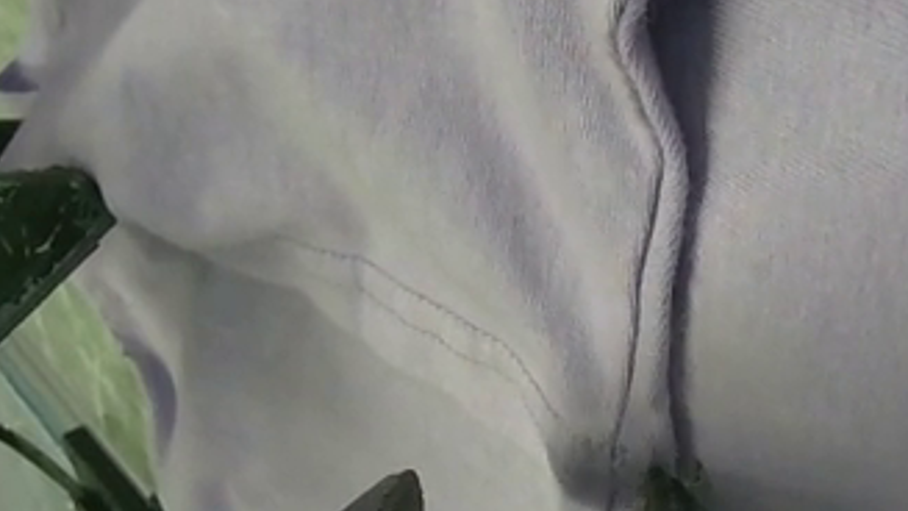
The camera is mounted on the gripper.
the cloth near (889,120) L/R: Right
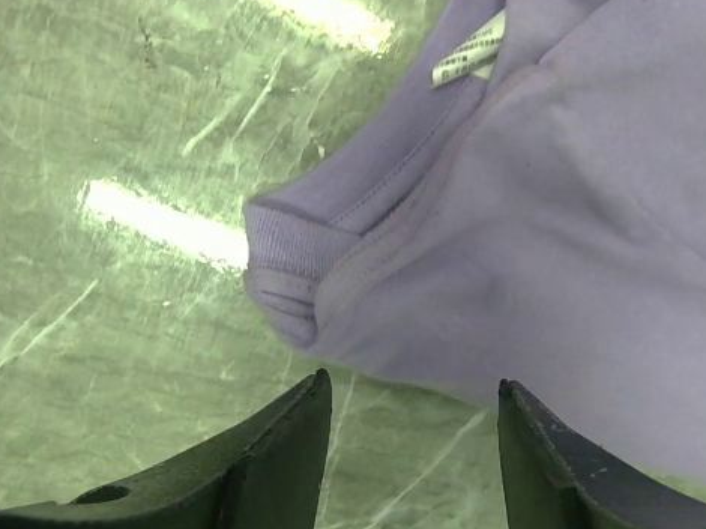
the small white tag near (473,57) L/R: Right
